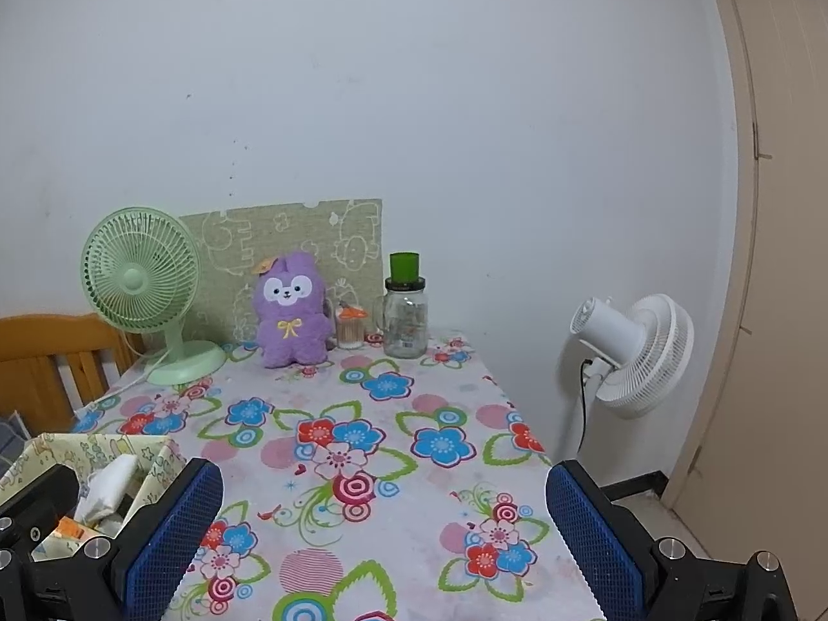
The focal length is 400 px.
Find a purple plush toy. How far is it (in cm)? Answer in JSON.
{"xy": [295, 329], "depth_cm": 68.9}
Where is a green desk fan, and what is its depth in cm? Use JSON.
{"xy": [140, 262], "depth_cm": 52.6}
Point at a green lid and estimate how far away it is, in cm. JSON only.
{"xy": [402, 262], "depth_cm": 66.6}
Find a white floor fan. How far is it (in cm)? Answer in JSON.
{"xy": [642, 346], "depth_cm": 69.6}
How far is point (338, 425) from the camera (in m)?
0.534
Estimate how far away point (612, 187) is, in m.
0.760
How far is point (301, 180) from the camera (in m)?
0.711
